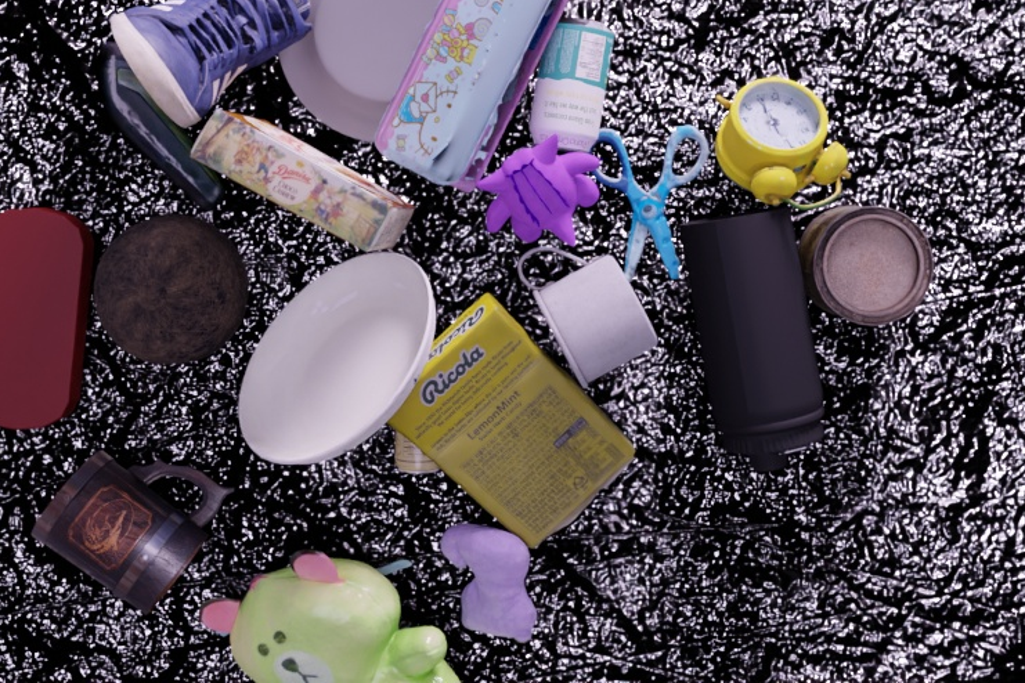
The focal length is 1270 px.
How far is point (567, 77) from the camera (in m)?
0.967
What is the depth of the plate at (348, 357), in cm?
95.8
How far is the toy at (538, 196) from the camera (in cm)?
97.1
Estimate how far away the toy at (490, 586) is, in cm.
99.6
